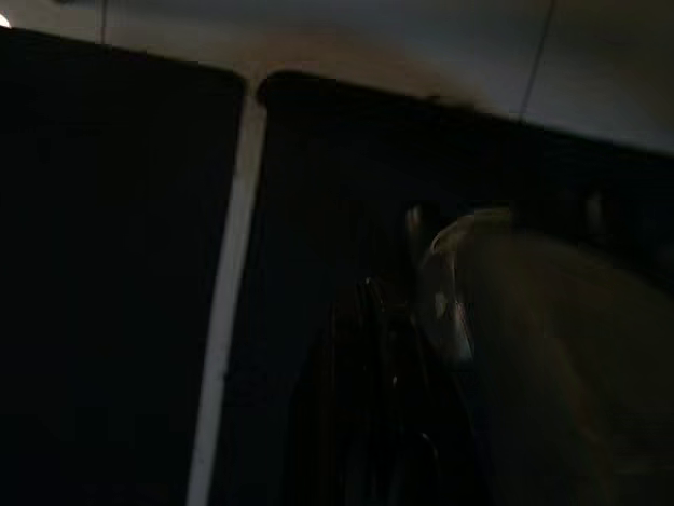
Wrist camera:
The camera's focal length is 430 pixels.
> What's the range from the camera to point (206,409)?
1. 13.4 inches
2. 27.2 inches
2
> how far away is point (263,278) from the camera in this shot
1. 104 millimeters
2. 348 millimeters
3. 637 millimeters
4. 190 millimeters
3
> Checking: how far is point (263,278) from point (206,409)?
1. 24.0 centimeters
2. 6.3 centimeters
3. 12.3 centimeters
1
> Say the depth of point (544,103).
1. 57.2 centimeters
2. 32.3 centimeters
1
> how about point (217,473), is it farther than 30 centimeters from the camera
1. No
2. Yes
2
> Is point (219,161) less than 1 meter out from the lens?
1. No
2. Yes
2
